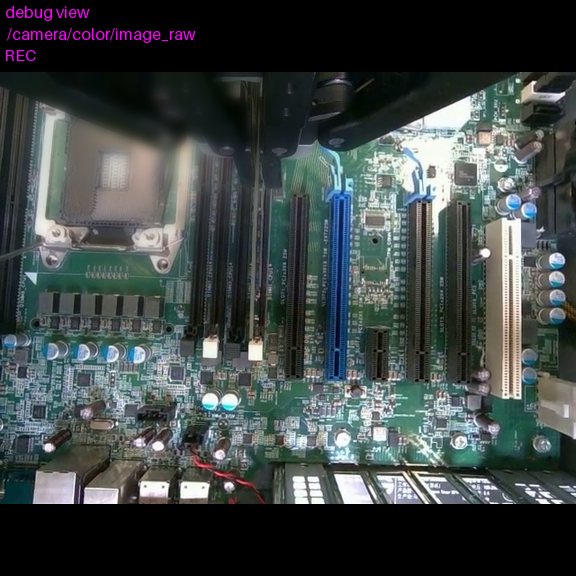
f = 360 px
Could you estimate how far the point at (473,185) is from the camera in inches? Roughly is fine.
Close to 7 in.
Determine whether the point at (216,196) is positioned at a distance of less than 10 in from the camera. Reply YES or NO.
YES
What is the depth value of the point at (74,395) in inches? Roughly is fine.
About 7 in from the camera.
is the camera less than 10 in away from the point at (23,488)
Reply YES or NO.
YES
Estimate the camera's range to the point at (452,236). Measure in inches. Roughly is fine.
Approximately 7 in.
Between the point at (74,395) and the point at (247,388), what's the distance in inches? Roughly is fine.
About 3 in, straight-line.
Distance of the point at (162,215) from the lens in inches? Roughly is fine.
That's 7 in.
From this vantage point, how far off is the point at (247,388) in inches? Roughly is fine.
I'd say 7 in.
